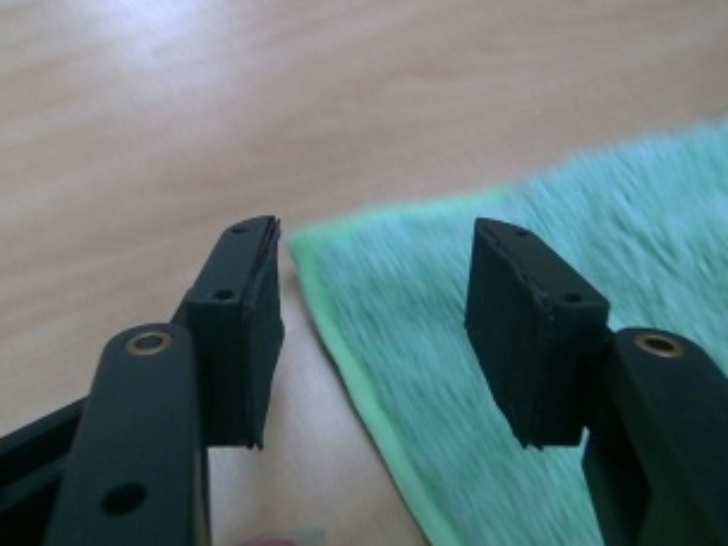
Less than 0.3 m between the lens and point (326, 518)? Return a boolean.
True

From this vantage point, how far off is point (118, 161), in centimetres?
Maybe 14.9 cm.

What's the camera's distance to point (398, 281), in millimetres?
Around 136 mm.

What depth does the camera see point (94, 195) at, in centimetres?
Close to 14.3 cm.

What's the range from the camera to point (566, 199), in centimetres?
15.7 cm, roughly.

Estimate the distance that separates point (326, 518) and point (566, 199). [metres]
Approximately 0.110 m.

